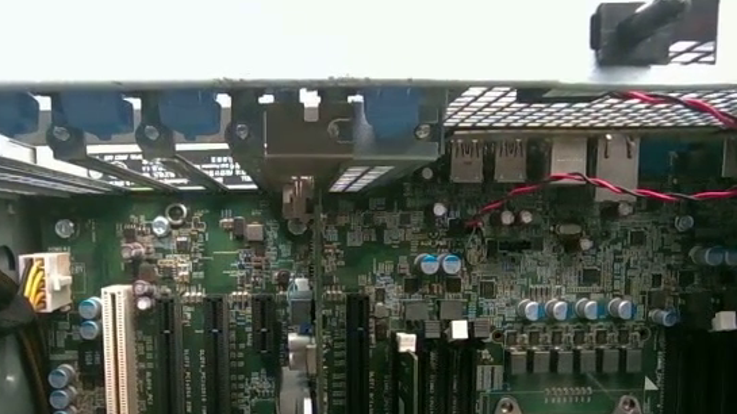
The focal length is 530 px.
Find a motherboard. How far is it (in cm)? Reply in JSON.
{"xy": [473, 348], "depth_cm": 22.9}
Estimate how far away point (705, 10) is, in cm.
8.0
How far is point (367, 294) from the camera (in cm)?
23.2
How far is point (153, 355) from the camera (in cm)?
23.2
